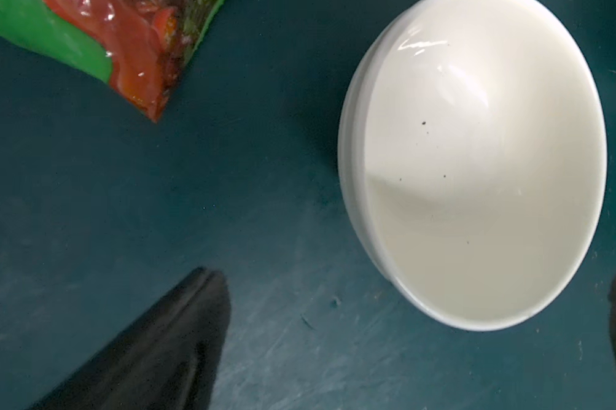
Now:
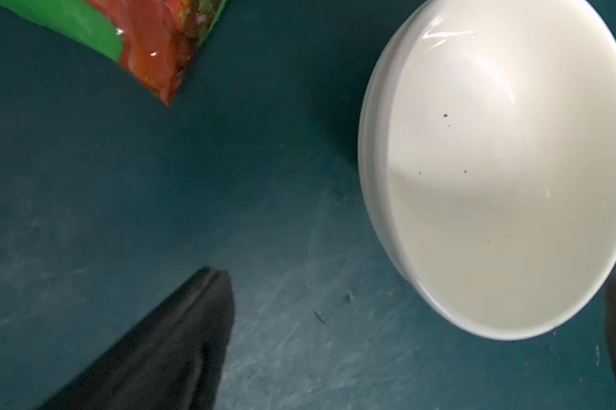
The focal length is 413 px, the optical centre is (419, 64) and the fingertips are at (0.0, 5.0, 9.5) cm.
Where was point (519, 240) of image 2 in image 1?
[495, 238]
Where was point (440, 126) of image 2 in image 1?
[419, 133]
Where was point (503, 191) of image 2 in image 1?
[481, 193]
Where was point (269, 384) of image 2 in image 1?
[259, 390]
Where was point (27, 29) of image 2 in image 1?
[17, 54]
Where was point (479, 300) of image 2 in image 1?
[460, 296]
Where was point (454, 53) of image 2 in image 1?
[429, 63]
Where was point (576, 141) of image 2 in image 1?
[547, 143]
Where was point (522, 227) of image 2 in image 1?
[499, 226]
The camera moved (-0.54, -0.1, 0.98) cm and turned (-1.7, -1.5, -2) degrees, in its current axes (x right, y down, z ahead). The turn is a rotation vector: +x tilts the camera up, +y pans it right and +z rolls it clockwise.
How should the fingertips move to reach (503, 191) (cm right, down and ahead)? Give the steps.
In image 1: (481, 193)
Lens distortion: small
Without the rotation = (481, 193) rotated by (1.7, 1.5, 2) degrees = (487, 182)
Shift in x = 487 - 503 = -16 px
Pixels from centre = 487 - 419 = 68 px
Depth = (focal length * move right - pixels from centre * move ahead) / shift = (413 * (-0.54) - 68 * 0.98) / (-16) = (-223.02 - 66.64) / (-16) = -289.66 / (-16) = 18.1 cm
Right of the camera ≈ 3.7 cm
Down from the camera ≈ 5.2 cm
Offset = (right, down, depth) - fingertips = (3.7, 5.2, 18.1) - (0.0, 5.0, 9.5) = (3.7, 0.2, 8.6) cm
Would closing now pinch that exact spot? no
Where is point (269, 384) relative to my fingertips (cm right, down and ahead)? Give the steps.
In image 1: (259, 390)
Lens distortion: small
Without the rotation = (259, 390) rotated by (1.7, 1.5, 2) degrees = (264, 362)
Shift in y = 362 - 384 = -22 px
Pixels from centre = 362 - 64 = 298 px
Depth = (focal length * move down - pixels from centre * move ahead) / shift = (413 * (-0.1) - 298 * 0.98) / (-22) = (-41.3 - 292.04) / (-22) = -333.34 / (-22) = 15.2 cm
Right of the camera ≈ -5.5 cm
Down from the camera ≈ 11.1 cm
Offset = (right, down, depth) - fingertips = (-5.5, 11.1, 15.2) - (0.0, 5.0, 9.5) = (-5.5, 6.1, 5.7) cm
Would closing now pinch that exact spot? no
